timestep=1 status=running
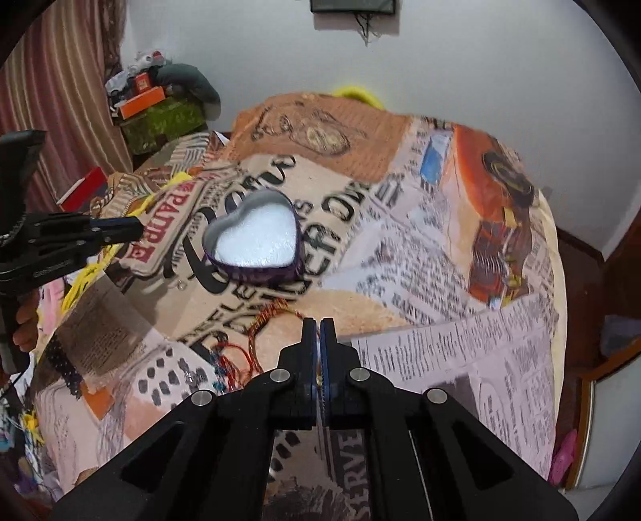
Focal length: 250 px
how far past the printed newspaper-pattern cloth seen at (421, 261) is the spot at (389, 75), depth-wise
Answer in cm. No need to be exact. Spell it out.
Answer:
Sixty-seven centimetres
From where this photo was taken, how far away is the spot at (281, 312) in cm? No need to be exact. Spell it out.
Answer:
Nineteen centimetres
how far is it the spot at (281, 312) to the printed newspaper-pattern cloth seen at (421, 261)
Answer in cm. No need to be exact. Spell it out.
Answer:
Fifteen centimetres
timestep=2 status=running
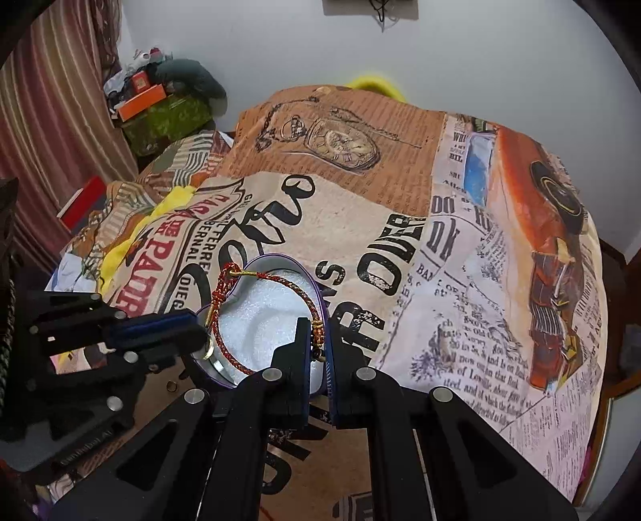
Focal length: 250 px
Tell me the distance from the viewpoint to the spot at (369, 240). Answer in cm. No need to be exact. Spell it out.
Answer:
Twenty-three centimetres
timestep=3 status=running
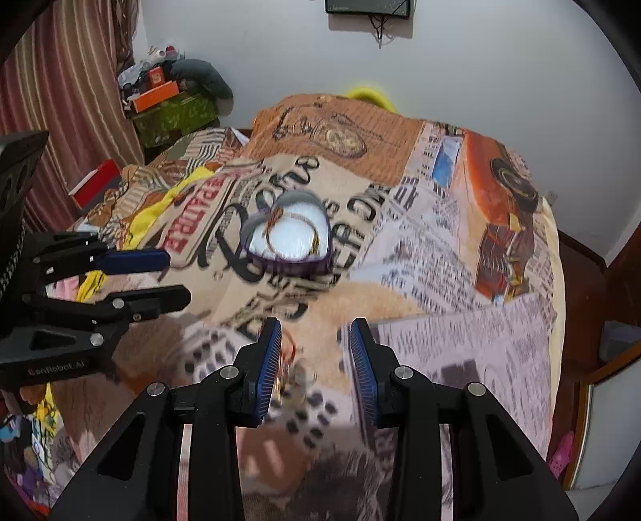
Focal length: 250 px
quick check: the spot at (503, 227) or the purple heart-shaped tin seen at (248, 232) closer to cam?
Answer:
The purple heart-shaped tin seen at (248, 232)
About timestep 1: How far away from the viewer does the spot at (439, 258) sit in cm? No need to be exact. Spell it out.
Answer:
Twenty-five centimetres
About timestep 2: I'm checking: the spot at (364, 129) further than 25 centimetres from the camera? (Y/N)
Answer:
Y
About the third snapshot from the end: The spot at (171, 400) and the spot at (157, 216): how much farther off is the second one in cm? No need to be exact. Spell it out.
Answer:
Fifteen centimetres
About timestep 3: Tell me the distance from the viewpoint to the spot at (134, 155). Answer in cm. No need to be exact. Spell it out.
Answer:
One hundred thirty centimetres
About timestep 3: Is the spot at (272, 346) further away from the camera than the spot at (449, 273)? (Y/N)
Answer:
N
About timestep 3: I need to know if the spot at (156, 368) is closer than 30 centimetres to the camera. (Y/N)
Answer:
Y
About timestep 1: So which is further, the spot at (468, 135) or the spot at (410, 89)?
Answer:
The spot at (410, 89)
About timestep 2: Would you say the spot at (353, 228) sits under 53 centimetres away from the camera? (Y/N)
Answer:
Y
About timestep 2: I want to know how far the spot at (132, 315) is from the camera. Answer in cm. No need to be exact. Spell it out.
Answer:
Nineteen centimetres
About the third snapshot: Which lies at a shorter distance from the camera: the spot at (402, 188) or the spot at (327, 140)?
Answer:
The spot at (402, 188)
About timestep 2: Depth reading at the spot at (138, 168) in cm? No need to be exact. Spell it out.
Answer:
One hundred thirty-two centimetres
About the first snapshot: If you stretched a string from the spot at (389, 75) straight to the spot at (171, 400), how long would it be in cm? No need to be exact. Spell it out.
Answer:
One hundred thirty-seven centimetres
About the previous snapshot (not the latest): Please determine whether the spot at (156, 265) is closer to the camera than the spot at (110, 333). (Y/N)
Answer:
N
